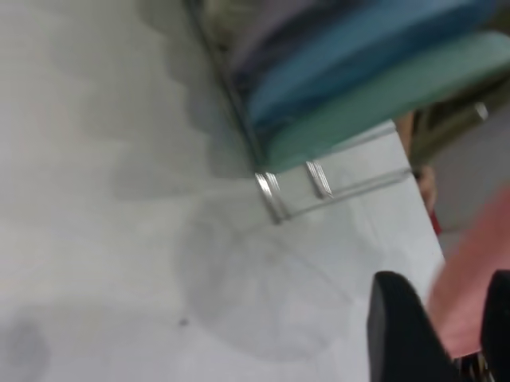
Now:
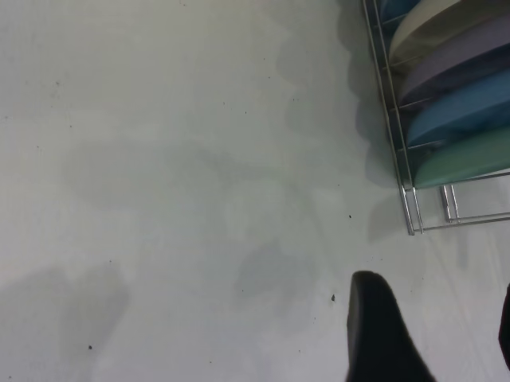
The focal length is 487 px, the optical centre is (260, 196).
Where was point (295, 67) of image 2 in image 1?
[86, 61]
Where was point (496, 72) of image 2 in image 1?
[315, 36]
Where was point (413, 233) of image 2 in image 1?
[279, 222]
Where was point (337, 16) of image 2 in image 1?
out of view
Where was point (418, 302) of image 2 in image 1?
[296, 295]
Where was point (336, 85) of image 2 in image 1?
[152, 75]
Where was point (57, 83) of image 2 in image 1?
out of view
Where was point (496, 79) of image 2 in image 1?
[315, 44]
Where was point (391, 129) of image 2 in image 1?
[234, 114]
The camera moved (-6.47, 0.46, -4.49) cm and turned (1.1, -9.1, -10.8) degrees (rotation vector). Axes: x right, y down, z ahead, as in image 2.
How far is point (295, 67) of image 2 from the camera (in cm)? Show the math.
Match in image 1: (86, 61)
Lens distortion: small
Corrected for the turn = (86, 61) rotated by (-1.1, 9.1, 10.8) degrees = (195, 54)
Disparity in x = 195 - 295 = -100 px
Pixels from centre = 195 - 260 = -65 px
Depth = (focal length · move right - pixels from centre · move ahead) / disparity = (487 · (-6.47) - (-65) · (-4.49)) / (-100) = (-3150.89 - 291.85) / (-100) = -3442.74 / (-100) = 34.4 cm
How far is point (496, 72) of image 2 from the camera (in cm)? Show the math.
Match in image 1: (315, 36)
Lens distortion: small
Corrected for the turn = (315, 36) rotated by (-1.1, 9.1, 10.8) degrees = (424, 62)
Disparity in x = 424 - 496 = -72 px
Pixels from centre = 424 - 260 = 164 px
Depth = (focal length · move right - pixels from centre · move ahead) / disparity = (487 · (-6.47) - 164 · (-4.49)) / (-72) = (-3150.89 - (-736.36)) / (-72) = -2414.53 / (-72) = 33.5 cm
